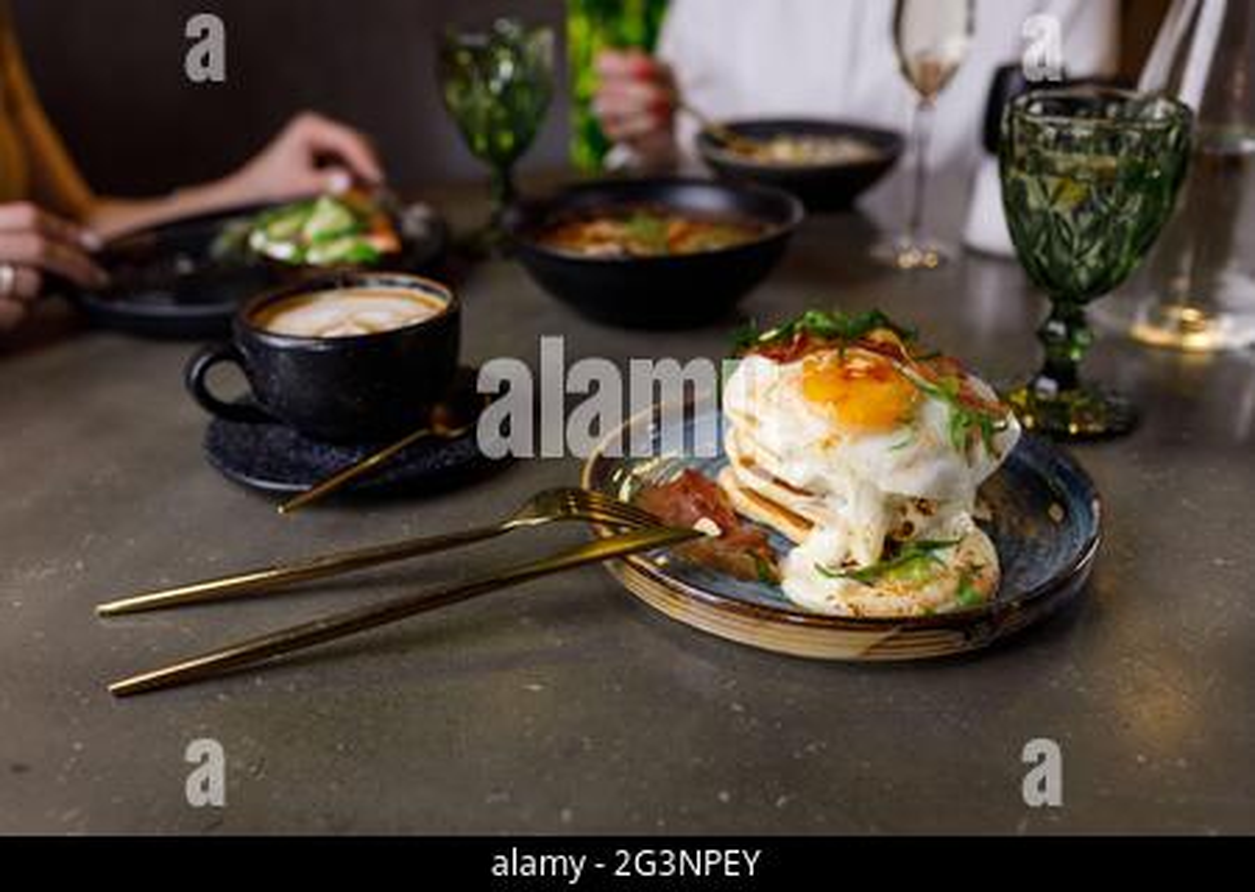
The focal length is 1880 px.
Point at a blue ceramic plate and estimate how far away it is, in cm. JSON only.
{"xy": [768, 620], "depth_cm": 74.8}
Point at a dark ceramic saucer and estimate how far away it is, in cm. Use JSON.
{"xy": [322, 461], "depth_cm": 91.3}
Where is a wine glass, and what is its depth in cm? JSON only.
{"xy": [1086, 227], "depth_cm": 95.2}
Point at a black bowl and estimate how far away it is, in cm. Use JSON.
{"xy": [656, 274], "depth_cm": 106.7}
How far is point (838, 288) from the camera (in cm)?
120.8
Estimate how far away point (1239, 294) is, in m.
1.101
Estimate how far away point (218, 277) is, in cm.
119.0
